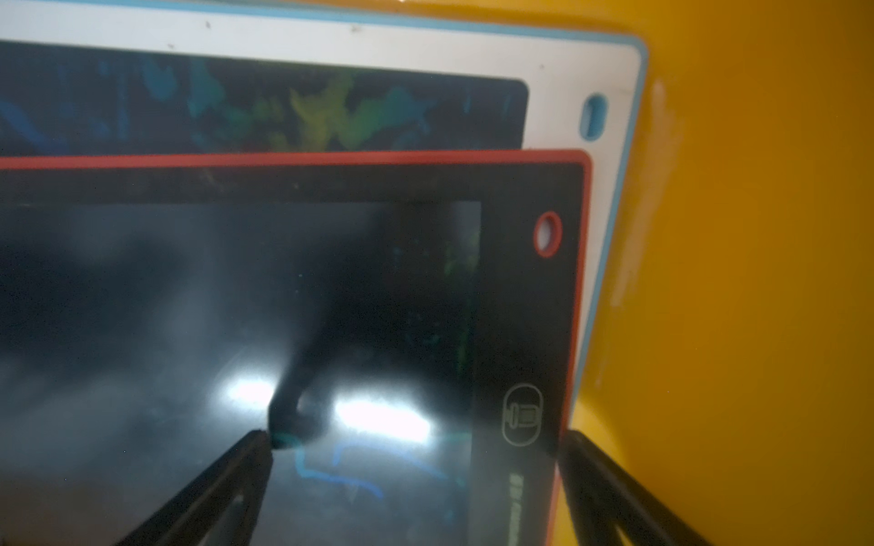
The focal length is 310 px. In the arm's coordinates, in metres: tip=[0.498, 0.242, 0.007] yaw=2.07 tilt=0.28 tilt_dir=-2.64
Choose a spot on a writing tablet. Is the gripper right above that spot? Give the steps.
Writing tablet: pixel (362, 289)
Spot straight below the gripper: (420, 434)
Gap right in the image ≈ -0.018 m
Gap up in the image ≈ 0.046 m
Image right, in the arm's axes = (cos(yaw), sin(yaw)) = (cos(2.07), sin(2.07)) = (-0.479, 0.878)
Image up, in the arm's axes = (-sin(yaw), cos(yaw)) = (-0.878, -0.479)
Move = gap right × image right + gap up × image up = -0.018 × (-0.479, 0.878) + 0.046 × (-0.878, -0.479) = (-0.032, -0.038) m
Target = tip + move = (0.498, 0.242) + (-0.032, -0.038) = (0.466, 0.204) m
Distance to move = √((-0.032)² + (-0.038)²) = 0.050 m
Lined up (within 0.02 m)? 0.050 ≥ 0.02, so no
